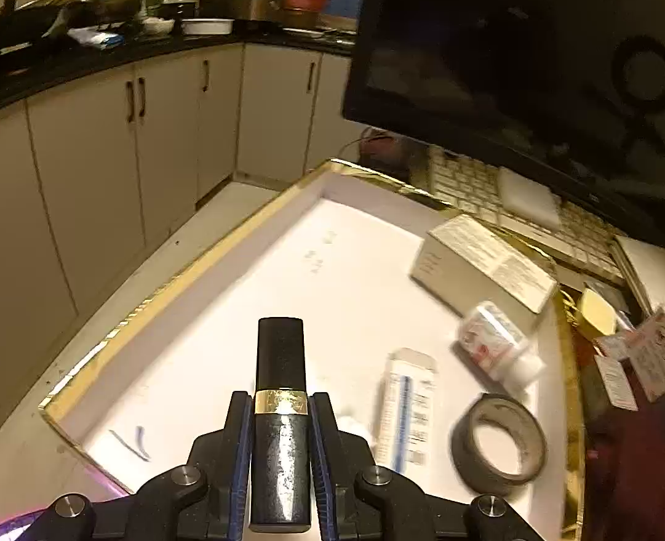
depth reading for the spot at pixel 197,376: 0.17 meters
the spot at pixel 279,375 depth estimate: 0.11 meters
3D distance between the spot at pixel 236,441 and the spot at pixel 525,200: 0.40 meters
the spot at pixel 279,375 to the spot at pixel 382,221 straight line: 0.25 meters
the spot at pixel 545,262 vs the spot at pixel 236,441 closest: the spot at pixel 236,441
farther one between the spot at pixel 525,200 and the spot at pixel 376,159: the spot at pixel 376,159
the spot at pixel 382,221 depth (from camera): 0.34 meters
